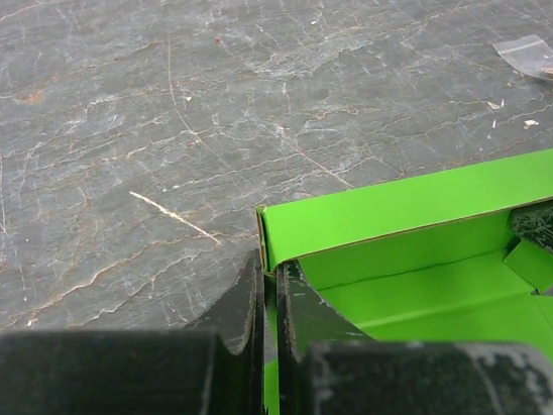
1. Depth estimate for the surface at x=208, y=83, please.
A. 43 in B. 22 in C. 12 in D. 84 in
C
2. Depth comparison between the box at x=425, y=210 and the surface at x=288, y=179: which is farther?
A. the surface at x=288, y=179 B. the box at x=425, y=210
A
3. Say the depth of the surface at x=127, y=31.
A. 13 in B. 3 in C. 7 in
A
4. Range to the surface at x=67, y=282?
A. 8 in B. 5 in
A
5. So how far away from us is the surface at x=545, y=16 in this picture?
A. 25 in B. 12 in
B
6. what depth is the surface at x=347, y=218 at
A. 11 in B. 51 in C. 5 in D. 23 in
C
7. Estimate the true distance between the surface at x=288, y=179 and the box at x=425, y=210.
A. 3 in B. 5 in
B
